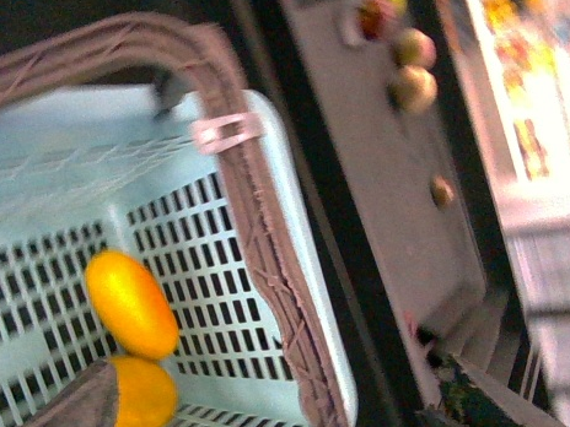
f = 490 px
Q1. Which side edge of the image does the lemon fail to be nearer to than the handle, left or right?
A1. Right.

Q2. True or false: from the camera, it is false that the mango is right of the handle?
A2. True.

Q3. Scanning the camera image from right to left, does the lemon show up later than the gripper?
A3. Yes.

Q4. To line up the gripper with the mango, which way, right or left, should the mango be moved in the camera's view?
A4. Right.

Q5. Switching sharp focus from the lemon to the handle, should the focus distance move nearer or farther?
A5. Nearer.

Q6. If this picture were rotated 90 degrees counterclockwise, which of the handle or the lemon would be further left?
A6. The handle.

